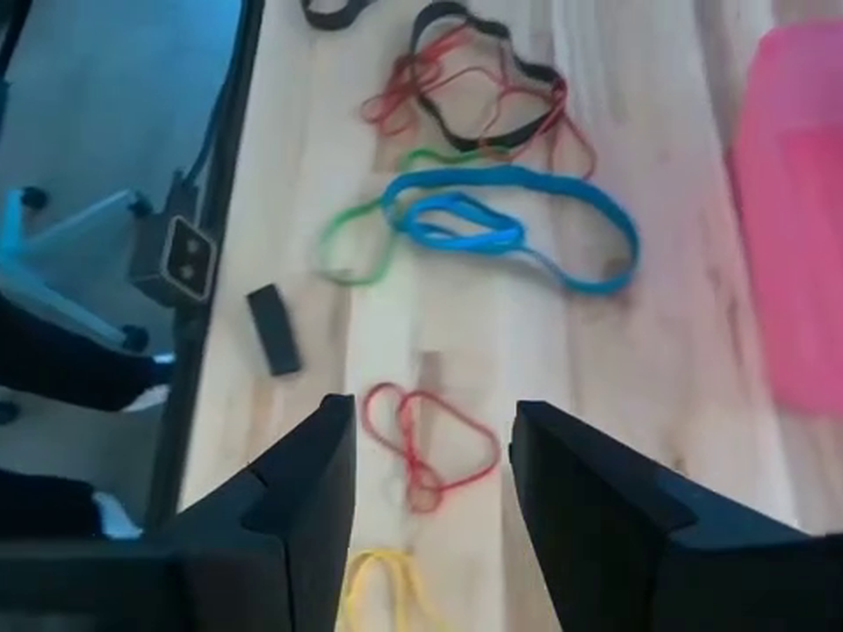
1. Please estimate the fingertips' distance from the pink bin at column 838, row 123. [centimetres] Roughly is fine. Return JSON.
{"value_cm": 35}
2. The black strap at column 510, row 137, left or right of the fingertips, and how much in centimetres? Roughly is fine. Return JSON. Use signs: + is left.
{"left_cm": -7}
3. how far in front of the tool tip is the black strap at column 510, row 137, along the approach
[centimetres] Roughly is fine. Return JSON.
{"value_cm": 28}
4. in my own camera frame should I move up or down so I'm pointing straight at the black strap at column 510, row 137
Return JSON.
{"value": "up"}
